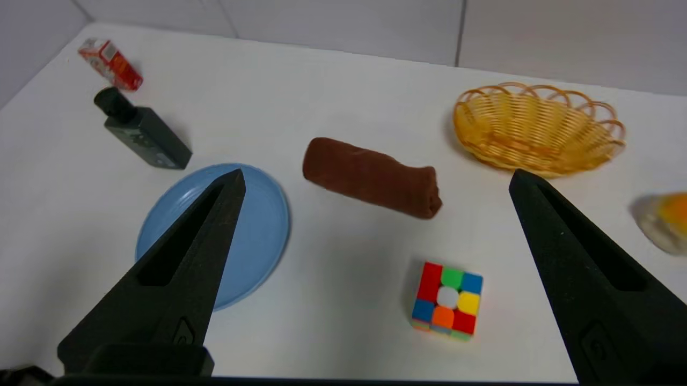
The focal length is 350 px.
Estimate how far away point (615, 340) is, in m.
0.068
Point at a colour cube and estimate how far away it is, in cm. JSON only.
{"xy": [449, 291], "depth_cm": 32.0}
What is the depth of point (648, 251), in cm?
36.2
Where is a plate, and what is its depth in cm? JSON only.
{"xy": [261, 234], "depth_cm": 43.8}
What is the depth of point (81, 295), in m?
0.442
